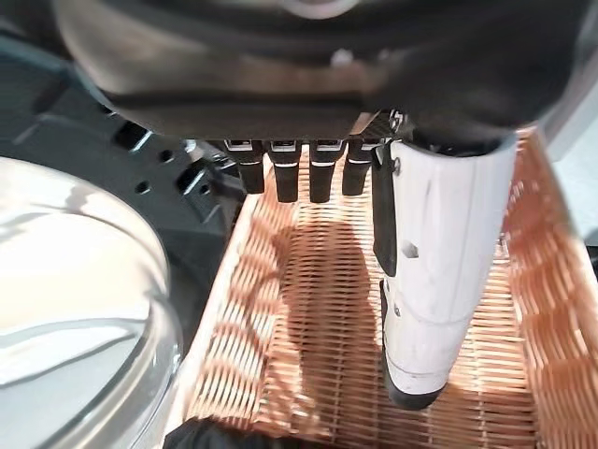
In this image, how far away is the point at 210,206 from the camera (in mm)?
322
